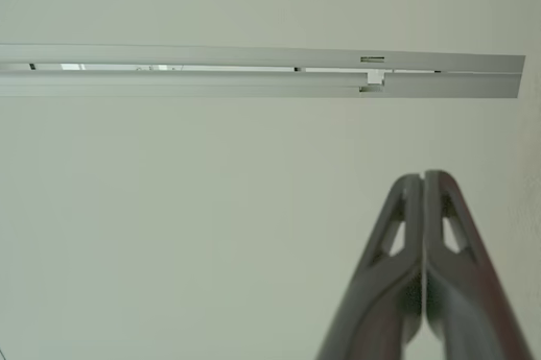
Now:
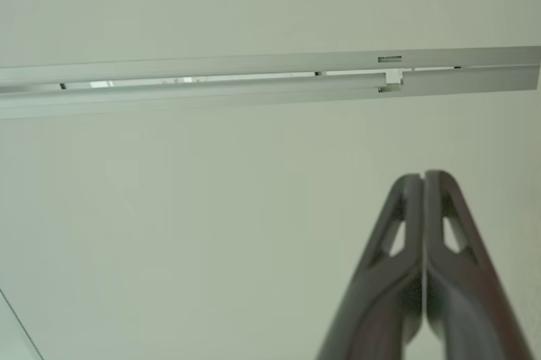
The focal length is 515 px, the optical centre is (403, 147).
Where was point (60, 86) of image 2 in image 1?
[29, 66]
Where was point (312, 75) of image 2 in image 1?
[291, 71]
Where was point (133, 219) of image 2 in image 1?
[100, 207]
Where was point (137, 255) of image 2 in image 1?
[102, 243]
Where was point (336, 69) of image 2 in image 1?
[317, 66]
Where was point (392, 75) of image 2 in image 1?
[373, 76]
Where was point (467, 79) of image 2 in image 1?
[448, 84]
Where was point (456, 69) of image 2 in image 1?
[438, 73]
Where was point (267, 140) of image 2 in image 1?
[244, 133]
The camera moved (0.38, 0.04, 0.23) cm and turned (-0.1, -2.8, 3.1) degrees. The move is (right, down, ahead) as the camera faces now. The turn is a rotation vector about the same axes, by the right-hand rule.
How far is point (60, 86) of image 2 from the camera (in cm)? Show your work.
Match in image 1: (29, 66)
Lens distortion: small
Corrected for the turn = (29, 66) rotated by (0.1, 2.8, -3.1) degrees = (62, 87)
Shift in x = 62 - 60 = 2 px, too small to triangulate
Estimated depth ≈ 79.2 cm
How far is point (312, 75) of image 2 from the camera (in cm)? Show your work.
Match in image 1: (291, 71)
Lens distortion: small
Corrected for the turn = (291, 71) rotated by (0.1, 2.8, -3.1) degrees = (313, 76)
Shift in x = 313 - 312 = 1 px, too small to triangulate
Estimated depth ≈ 79.5 cm
